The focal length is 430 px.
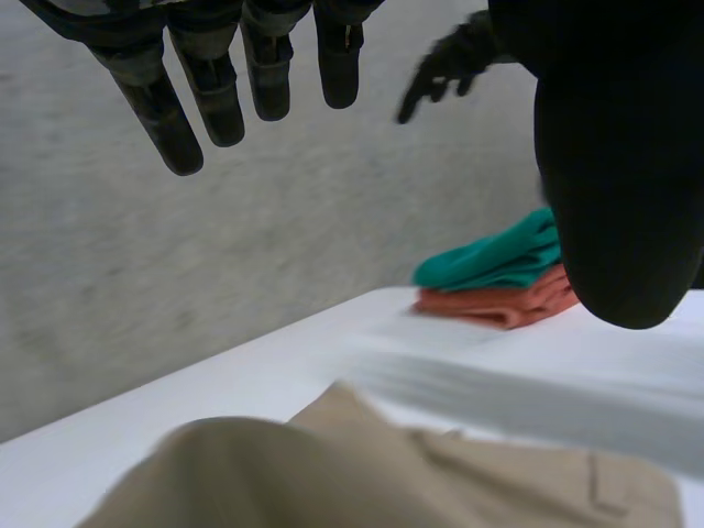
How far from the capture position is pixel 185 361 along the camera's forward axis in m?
0.67

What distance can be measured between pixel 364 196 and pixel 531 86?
97.0 centimetres

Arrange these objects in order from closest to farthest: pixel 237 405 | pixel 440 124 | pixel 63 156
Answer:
1. pixel 237 405
2. pixel 63 156
3. pixel 440 124

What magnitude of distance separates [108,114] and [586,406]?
2.191 feet

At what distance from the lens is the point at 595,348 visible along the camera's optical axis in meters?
0.45

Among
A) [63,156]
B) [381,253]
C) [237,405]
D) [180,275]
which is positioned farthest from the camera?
[381,253]

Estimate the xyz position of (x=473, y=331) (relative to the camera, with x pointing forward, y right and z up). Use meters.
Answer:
(0.562, 0.157, -0.083)

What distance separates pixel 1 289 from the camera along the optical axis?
20.18 inches

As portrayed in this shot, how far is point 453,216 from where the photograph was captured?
1.18 metres

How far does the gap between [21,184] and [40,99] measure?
0.11m

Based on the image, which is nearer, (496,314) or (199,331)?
(496,314)

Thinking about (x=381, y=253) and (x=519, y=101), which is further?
(x=519, y=101)

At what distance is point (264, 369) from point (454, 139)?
87.3 cm

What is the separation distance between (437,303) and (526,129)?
110.3 centimetres

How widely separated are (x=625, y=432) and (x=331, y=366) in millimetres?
321

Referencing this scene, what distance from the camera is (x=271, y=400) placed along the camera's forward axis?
1.541 feet

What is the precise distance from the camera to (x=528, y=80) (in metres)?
1.50

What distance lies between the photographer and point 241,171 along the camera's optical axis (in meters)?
0.74

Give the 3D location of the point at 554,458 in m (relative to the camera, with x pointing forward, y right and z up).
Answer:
(0.285, 0.134, -0.127)

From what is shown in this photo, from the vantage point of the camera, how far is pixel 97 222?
0.58m

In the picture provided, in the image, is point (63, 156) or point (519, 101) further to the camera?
point (519, 101)

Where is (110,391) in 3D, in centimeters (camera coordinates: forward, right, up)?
(59.2, -33.5, -17.1)

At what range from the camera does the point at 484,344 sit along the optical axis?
0.51m
